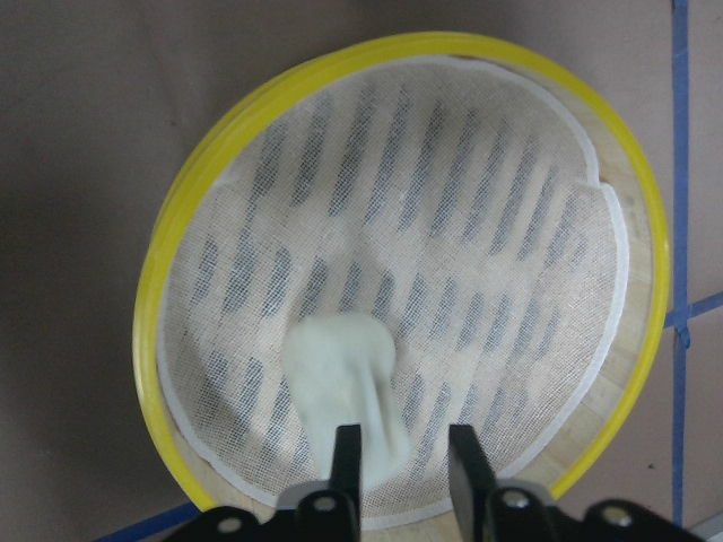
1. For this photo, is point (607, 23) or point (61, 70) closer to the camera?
point (61, 70)
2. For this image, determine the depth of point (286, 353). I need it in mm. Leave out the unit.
234
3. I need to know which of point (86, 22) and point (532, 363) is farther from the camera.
point (532, 363)
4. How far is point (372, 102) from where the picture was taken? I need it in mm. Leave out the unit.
212
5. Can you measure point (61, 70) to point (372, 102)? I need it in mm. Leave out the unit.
120
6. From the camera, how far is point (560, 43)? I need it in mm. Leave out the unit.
251
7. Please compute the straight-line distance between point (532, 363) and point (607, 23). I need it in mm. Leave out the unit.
173
